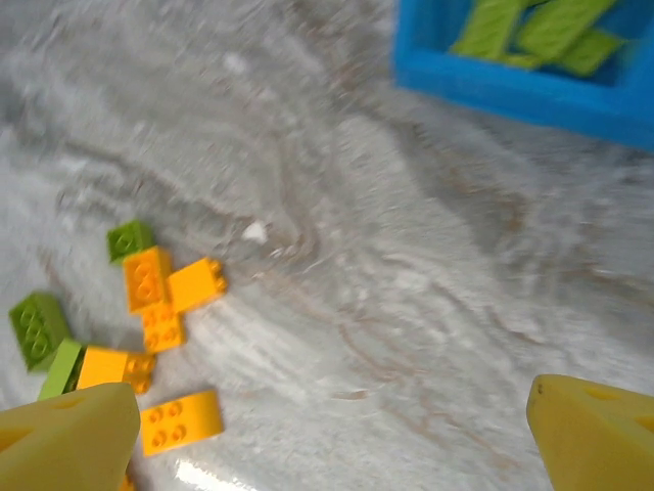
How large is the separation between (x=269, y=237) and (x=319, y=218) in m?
0.045

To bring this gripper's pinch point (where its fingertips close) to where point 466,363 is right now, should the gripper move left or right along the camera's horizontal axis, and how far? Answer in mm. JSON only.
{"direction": "right", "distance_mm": 92}

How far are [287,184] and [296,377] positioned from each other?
0.511 feet

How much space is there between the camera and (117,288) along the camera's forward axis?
352 mm

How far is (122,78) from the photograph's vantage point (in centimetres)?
42.2

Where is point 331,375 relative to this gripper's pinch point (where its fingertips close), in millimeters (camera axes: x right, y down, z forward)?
(1, 58, 194)

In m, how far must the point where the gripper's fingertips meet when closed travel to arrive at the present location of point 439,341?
0.200

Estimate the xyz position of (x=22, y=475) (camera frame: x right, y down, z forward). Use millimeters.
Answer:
(-47, 35, 61)

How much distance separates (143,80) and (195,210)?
171 mm

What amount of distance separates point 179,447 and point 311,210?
0.685 ft

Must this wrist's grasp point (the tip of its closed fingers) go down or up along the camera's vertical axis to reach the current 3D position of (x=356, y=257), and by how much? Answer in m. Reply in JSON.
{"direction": "up", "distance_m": 0.027}

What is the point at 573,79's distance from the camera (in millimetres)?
296

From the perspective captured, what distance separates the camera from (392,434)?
0.267 meters

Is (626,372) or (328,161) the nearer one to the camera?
(626,372)

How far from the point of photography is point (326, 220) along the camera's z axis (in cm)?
32.1

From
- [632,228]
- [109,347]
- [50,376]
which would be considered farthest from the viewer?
[109,347]

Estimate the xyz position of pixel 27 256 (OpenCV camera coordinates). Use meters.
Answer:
(-0.296, 0.010, 0.388)

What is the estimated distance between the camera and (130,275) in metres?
0.327

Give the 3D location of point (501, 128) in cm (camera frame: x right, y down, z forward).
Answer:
(13.3, -9.1, 30.6)

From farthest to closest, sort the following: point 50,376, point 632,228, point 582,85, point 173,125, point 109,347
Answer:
point 173,125
point 109,347
point 50,376
point 632,228
point 582,85

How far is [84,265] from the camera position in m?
0.368

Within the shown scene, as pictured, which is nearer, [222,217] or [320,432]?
[320,432]

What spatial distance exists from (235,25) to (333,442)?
1.296ft

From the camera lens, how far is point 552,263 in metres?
0.271

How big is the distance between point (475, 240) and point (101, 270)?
323mm

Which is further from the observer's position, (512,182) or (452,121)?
(452,121)

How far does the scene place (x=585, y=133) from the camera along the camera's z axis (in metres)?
0.265
